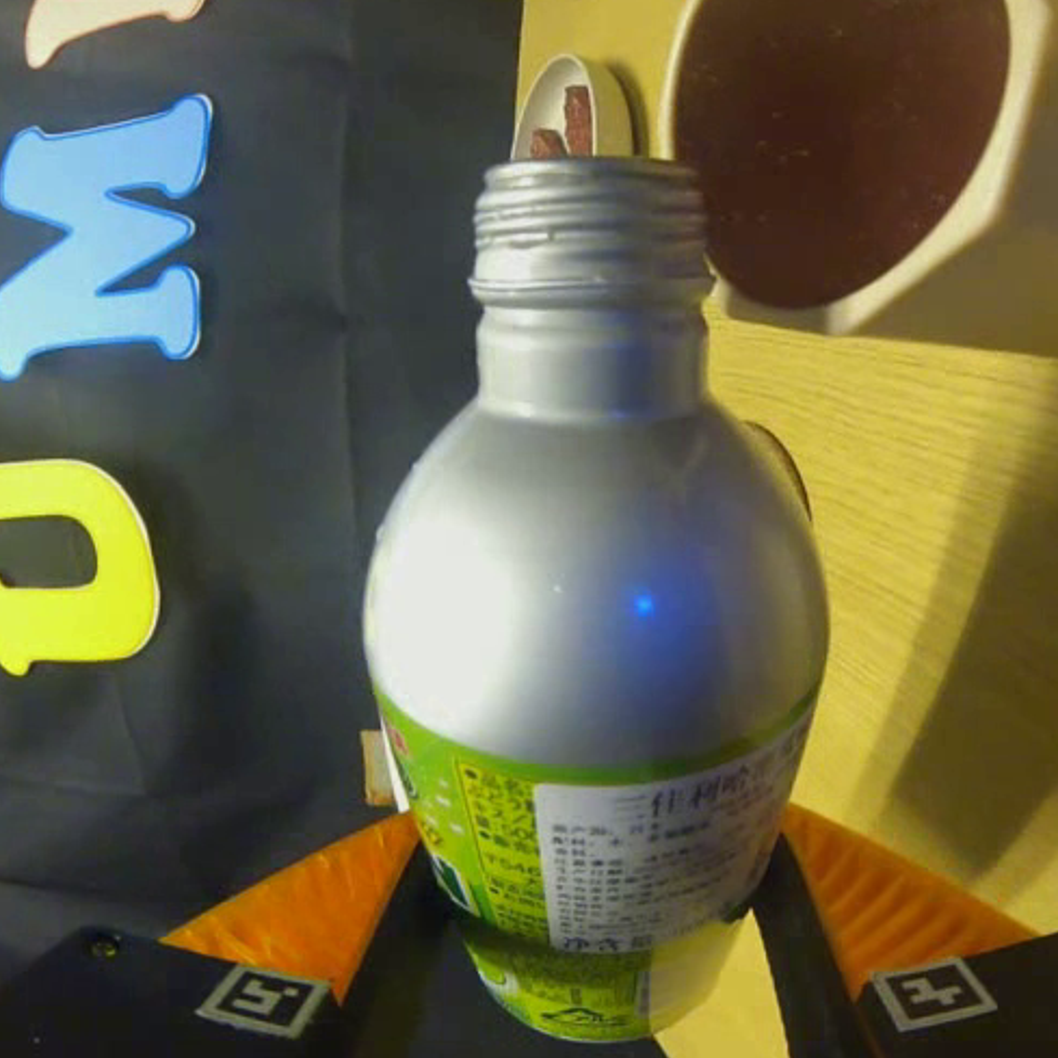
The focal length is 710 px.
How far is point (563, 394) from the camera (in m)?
0.08
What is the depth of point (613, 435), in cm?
7.9
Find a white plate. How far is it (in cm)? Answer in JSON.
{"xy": [567, 74], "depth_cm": 39.5}
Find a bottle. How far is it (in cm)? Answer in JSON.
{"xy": [596, 619], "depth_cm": 7.4}
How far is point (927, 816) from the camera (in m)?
0.23
